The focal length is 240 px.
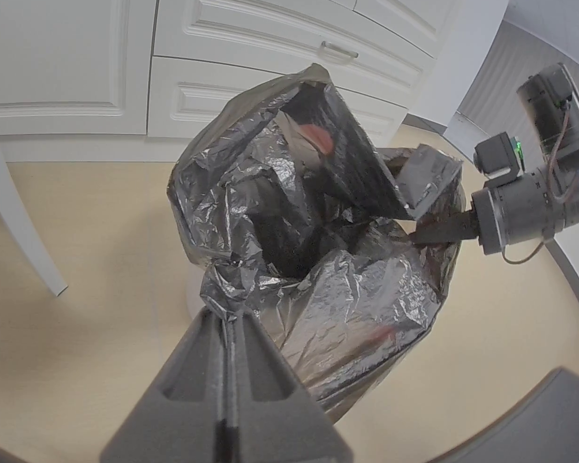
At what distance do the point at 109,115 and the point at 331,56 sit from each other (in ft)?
1.67

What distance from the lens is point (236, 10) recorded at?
12.18 inches

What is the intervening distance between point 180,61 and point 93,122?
0.22m

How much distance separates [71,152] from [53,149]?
0.04 meters

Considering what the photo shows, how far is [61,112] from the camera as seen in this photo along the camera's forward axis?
0.29m

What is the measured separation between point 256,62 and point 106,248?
46.2 centimetres

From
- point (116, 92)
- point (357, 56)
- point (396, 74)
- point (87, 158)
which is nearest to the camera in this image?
point (116, 92)

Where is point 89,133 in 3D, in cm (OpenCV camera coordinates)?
(-40.9, -19.2, 36.1)

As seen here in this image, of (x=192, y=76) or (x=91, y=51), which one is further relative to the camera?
(x=192, y=76)

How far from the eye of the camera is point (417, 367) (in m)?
0.46

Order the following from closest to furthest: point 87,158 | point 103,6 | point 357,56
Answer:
point 103,6 < point 87,158 < point 357,56

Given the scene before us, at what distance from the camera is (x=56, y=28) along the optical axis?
180mm

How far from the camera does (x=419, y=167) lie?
0.20 meters

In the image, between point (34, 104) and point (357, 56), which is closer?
point (34, 104)

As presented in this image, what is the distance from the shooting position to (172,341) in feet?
1.04

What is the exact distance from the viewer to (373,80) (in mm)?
580

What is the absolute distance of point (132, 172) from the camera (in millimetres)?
461

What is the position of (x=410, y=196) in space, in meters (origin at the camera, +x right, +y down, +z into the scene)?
(0.095, -0.024, 0.186)

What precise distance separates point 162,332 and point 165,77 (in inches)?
17.59

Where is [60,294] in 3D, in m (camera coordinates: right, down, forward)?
(-0.331, 0.117, 0.264)

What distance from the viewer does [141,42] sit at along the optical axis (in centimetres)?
28.0

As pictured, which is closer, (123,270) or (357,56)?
(123,270)

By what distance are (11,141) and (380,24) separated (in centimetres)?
90.4
